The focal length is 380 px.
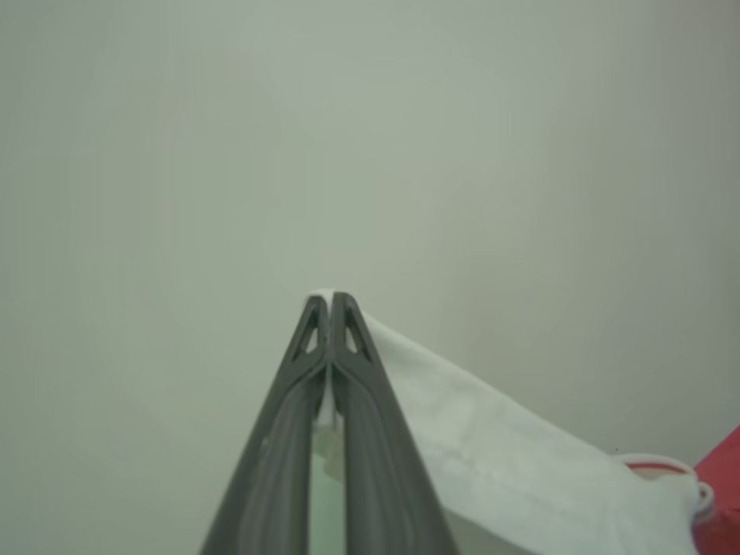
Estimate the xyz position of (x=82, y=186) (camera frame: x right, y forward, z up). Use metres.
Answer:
(-0.294, 0.345, 0.093)

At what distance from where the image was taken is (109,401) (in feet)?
1.092

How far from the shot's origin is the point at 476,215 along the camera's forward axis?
0.546 meters

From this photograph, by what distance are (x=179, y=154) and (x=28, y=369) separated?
26.2cm

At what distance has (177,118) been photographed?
0.394 metres

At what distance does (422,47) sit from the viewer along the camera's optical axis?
512 mm

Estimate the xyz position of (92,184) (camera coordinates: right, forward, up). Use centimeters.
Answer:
(-28.6, 35.0, 9.6)

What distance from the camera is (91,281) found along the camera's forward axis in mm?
339

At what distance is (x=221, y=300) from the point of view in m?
0.394

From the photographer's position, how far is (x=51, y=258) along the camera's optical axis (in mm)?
327

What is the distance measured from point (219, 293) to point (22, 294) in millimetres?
184

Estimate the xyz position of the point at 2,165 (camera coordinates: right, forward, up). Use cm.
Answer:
(-36.1, 31.6, 11.1)

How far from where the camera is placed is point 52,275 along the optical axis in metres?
0.326

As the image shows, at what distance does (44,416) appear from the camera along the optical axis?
0.311 meters
